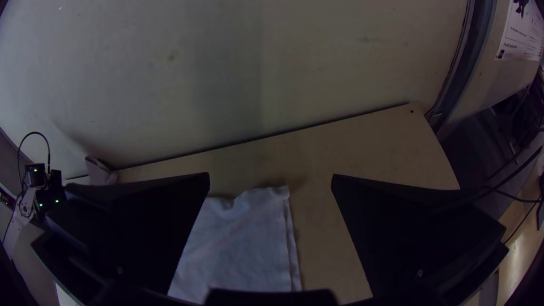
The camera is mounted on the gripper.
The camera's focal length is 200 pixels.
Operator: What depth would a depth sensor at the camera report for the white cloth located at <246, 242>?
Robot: Depth: 23.8 cm.
